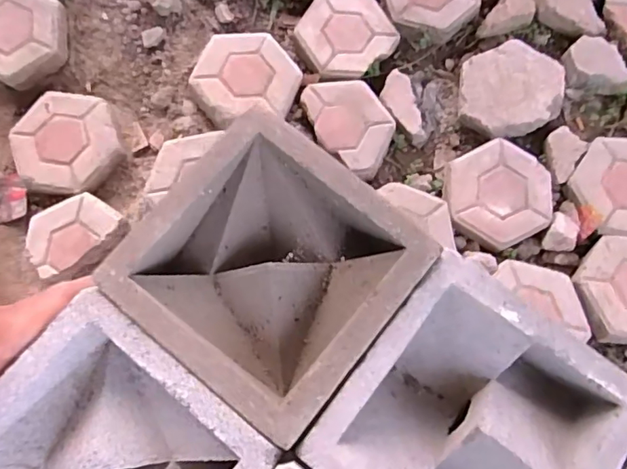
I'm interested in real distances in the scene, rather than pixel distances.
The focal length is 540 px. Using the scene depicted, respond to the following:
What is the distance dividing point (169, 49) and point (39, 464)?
912mm

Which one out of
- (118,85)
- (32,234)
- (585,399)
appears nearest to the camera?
(585,399)

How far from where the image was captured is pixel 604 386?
1.358 feet

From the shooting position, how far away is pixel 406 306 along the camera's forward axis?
0.424m

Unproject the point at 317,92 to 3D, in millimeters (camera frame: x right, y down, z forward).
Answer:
(7, -285, 1088)

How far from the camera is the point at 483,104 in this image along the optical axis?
1.119 metres

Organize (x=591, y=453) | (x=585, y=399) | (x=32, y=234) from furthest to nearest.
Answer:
(x=32, y=234) → (x=585, y=399) → (x=591, y=453)

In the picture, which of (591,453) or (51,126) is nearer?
(591,453)

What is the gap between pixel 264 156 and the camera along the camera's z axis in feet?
1.515

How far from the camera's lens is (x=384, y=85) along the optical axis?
1.124m

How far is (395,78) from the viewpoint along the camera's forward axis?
3.735 ft

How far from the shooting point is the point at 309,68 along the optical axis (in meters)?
1.132

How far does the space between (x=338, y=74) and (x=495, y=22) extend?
1.245ft

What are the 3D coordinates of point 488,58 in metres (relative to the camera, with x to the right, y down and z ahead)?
(0.370, -0.371, 1.144)

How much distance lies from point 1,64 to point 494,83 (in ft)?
3.291

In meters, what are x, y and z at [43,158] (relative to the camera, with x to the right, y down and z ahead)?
(-0.519, -0.146, 1.045)

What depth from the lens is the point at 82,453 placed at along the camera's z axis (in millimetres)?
407

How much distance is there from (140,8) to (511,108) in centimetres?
80.4

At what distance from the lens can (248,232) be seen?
47.3 cm

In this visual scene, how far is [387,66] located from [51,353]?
95.7cm

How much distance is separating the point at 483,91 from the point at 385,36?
234 mm

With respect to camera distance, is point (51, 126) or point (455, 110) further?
point (455, 110)

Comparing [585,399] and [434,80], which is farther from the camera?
[434,80]
